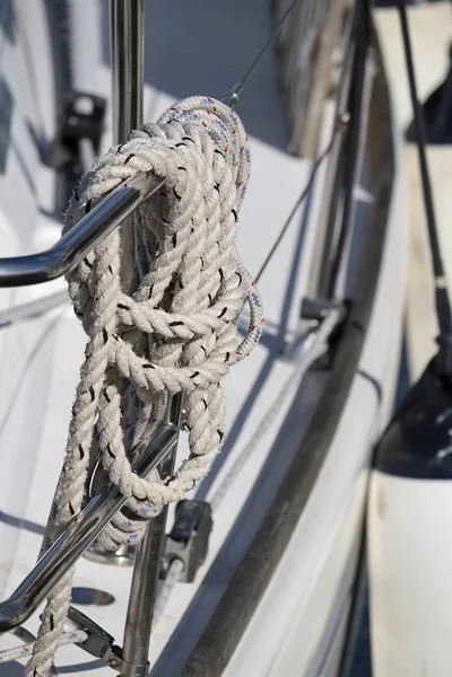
The range from the camera to the rigging wire near (x=297, y=204) is 2.4 m.
